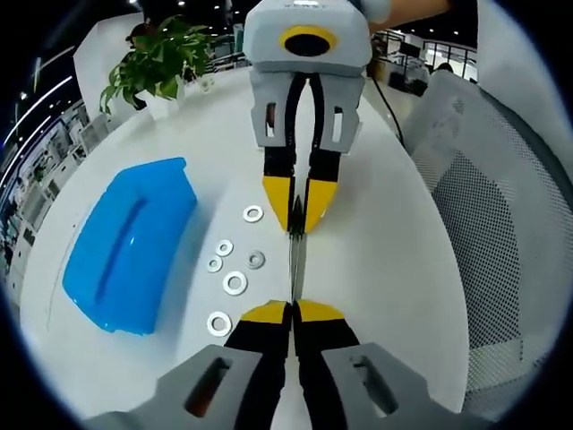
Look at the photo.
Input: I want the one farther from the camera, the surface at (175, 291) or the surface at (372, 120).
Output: surface at (372, 120)
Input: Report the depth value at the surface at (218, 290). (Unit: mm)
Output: 131
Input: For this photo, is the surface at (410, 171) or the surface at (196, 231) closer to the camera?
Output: surface at (196, 231)
